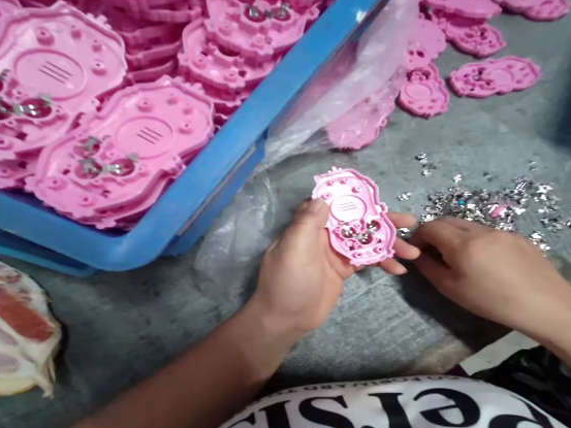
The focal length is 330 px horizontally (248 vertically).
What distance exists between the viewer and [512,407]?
0.535ft

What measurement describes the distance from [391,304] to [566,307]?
12.2cm

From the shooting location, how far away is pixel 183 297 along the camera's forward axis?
0.924 feet

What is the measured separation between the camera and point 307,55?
0.592ft

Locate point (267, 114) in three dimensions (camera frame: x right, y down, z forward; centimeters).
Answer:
(-0.9, -6.5, 17.1)

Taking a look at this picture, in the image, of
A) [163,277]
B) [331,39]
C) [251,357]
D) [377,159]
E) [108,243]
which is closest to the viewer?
[108,243]

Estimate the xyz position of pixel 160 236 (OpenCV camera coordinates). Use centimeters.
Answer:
(-5.7, 1.4, 15.1)

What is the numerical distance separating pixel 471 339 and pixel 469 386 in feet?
0.28

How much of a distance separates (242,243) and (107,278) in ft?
0.44

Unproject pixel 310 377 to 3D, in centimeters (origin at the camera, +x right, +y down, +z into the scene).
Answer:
(2.0, 18.0, 25.5)

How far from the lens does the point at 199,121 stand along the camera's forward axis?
0.17 m

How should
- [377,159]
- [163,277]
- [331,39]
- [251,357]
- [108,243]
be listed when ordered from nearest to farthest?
1. [108,243]
2. [331,39]
3. [251,357]
4. [163,277]
5. [377,159]

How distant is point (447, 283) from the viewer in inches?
8.75

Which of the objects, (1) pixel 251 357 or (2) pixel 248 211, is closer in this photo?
(1) pixel 251 357

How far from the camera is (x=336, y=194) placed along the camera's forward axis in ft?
0.82

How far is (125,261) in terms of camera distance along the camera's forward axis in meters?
0.15

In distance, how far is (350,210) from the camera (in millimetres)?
249

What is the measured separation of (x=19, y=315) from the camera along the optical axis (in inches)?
9.81

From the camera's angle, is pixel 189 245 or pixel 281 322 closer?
pixel 281 322

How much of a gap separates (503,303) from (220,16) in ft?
0.89

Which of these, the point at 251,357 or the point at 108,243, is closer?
the point at 108,243

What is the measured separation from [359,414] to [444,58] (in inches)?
17.26

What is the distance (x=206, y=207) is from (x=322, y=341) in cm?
17.4
